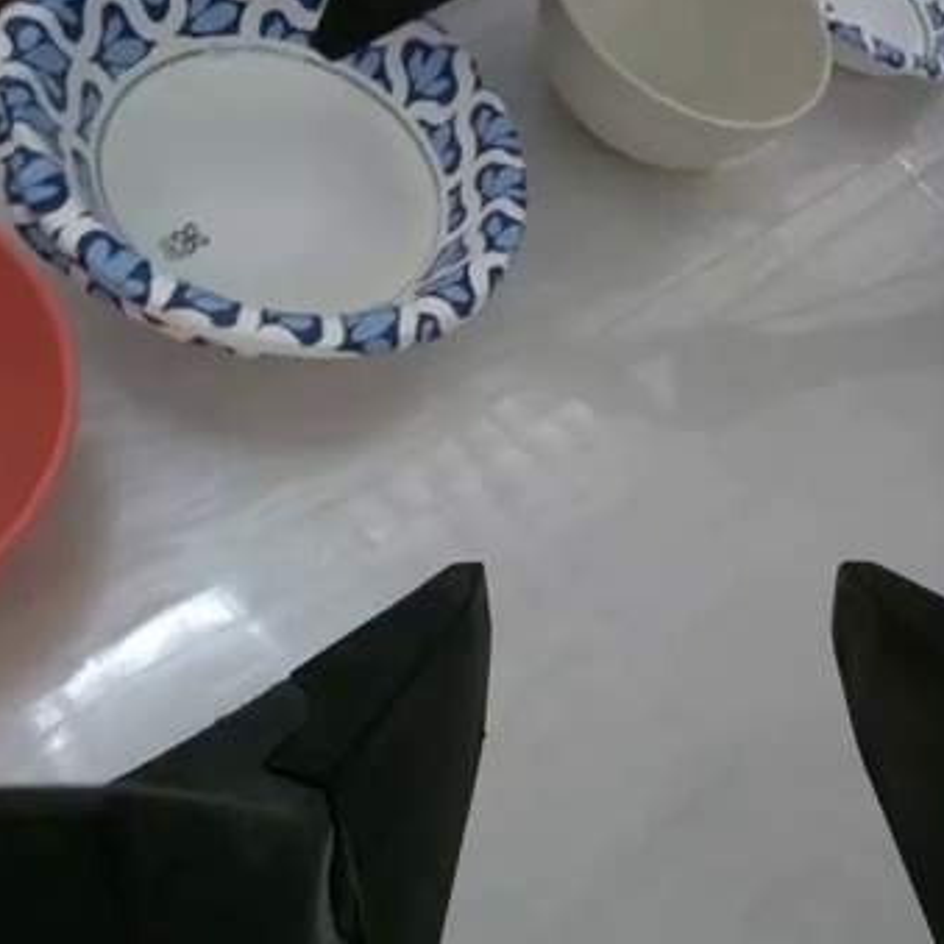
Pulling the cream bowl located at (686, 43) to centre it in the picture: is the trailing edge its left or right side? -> Right.
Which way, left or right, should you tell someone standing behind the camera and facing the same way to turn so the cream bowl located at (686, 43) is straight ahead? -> Right.
